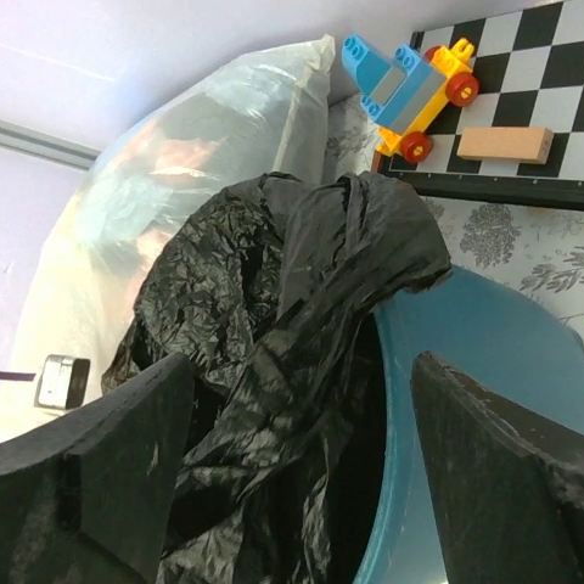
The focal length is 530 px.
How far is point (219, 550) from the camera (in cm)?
18.5
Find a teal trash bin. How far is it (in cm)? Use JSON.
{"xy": [469, 321], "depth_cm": 25.8}
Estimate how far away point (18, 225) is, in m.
0.773
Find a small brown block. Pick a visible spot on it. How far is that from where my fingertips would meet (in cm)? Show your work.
Where the fingertips would meet: at (301, 362), depth ~ 14.9 cm
Small brown block: at (520, 145), depth ~ 40.9 cm
Forward = object depth - fingertip depth = 40.9 - 14.9 = 26.0 cm
Right of the fingertips ~ 16.9 cm
Down from the fingertips ~ -13.7 cm
Straight-line distance = sqrt(forward**2 + right**2 + down**2) = sqrt(26.0**2 + 16.9**2 + (-13.7)**2) = 33.9 cm
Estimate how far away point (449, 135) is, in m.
0.481
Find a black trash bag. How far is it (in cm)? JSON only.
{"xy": [290, 254], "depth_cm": 21.3}
